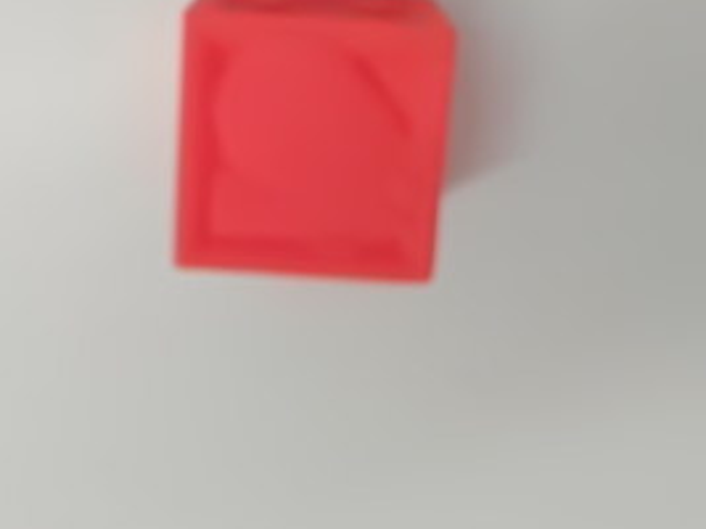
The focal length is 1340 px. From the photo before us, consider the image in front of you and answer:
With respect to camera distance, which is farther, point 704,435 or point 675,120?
point 704,435

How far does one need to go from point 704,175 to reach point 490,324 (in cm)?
6.3

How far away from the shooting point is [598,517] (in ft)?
1.17

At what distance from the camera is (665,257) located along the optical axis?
33.5cm

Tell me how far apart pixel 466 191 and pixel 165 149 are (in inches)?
2.92

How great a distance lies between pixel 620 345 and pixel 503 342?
0.03 meters

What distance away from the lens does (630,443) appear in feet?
1.15

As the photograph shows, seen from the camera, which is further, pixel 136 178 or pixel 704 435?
pixel 704 435

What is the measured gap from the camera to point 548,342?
34.1cm

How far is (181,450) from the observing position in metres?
0.35

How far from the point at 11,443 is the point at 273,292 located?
0.08 m

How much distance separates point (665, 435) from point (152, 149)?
0.15 metres

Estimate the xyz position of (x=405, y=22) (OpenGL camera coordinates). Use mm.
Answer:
(11, 49, -271)

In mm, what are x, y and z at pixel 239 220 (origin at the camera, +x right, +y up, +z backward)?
(-23, 9, -274)

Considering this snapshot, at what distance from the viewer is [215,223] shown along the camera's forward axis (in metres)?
0.27

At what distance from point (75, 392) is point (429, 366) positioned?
91mm

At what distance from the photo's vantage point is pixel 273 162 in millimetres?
271

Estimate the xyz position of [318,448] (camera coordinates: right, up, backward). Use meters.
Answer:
(-0.009, -0.048, -0.349)

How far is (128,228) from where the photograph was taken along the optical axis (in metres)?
0.33

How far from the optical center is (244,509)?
13.94 inches
